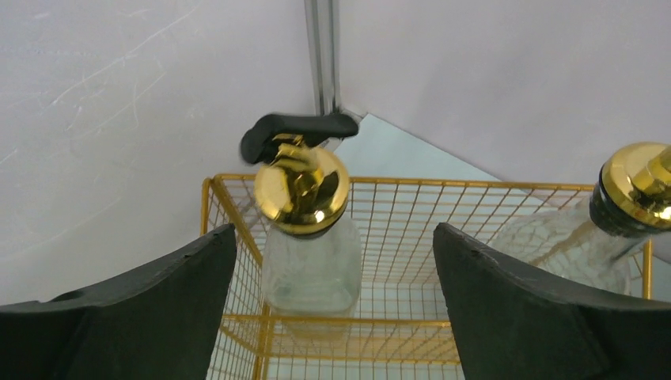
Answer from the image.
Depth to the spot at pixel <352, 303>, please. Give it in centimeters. around 20.0 cm
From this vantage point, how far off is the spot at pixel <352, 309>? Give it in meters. around 0.205 m
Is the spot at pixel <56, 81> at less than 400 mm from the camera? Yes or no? yes
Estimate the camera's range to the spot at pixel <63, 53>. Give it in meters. around 0.231 m
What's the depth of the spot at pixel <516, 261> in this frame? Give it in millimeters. around 99 mm
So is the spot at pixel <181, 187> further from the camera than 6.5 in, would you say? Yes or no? yes
